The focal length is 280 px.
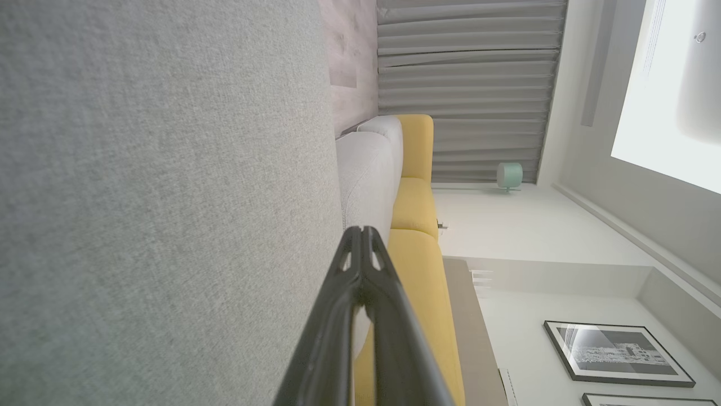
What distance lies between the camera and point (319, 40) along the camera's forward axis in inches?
12.64

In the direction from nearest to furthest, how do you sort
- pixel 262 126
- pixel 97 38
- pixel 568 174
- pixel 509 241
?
pixel 97 38 → pixel 262 126 → pixel 509 241 → pixel 568 174

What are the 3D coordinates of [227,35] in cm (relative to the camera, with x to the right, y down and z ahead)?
(-7.6, -10.4, 15.5)

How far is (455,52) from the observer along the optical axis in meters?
3.09

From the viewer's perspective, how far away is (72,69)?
3.32 inches

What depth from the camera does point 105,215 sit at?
96 mm

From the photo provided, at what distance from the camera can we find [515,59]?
3.01 meters

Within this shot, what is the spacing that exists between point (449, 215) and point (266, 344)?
267.8cm

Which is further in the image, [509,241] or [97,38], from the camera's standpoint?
[509,241]

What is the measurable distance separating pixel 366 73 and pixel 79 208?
2842 millimetres

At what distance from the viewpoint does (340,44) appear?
1.67 meters

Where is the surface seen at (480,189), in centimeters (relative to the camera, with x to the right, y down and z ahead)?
(149.7, -31.3, 338.7)

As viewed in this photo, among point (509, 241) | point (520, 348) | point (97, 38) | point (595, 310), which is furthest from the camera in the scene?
point (509, 241)

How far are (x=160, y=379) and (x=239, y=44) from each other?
0.18 meters

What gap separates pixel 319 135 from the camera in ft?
1.00

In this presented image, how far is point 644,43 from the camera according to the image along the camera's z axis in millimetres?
2095

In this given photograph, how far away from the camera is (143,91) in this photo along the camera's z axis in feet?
0.35

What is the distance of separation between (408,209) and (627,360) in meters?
1.49

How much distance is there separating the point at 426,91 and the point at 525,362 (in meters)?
2.95

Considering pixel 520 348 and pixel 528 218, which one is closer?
pixel 520 348

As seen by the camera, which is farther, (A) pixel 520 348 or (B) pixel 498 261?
(B) pixel 498 261

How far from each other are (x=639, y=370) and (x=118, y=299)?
2.12 m

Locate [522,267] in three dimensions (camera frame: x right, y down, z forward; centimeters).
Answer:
(115.9, 37.4, 193.5)
